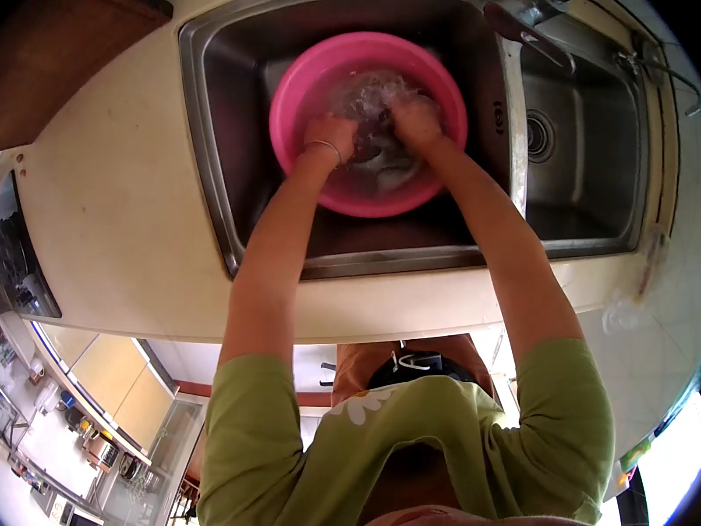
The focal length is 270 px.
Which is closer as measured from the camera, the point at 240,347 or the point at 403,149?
the point at 240,347

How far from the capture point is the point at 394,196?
1.349ft

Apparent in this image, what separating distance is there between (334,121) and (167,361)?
6.768ft

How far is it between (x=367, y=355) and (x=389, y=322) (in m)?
0.242

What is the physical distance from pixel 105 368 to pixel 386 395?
1.735m

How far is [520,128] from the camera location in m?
0.254

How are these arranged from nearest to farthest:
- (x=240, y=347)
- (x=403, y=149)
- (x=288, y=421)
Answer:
(x=288, y=421) < (x=240, y=347) < (x=403, y=149)

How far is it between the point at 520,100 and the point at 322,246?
1.174ft

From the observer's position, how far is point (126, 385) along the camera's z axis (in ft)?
3.702

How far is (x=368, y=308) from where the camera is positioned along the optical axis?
33.6 cm

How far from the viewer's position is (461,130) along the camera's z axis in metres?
0.350

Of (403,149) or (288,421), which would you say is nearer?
(288,421)

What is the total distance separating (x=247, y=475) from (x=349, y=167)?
1.368 feet

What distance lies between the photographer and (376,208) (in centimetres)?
40.9

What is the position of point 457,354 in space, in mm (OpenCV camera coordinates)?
(237, 198, 535)

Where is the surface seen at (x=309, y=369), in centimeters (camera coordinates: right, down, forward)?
(-22.4, 58.7, 139.8)

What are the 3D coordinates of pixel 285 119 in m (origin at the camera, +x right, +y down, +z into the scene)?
(-0.096, -0.222, 0.365)

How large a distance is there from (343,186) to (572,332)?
0.365 metres

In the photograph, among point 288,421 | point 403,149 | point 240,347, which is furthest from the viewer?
point 403,149

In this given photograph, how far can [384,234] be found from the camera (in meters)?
0.431

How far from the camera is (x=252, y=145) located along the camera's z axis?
0.388m

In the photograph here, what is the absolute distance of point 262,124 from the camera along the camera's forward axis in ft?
1.277
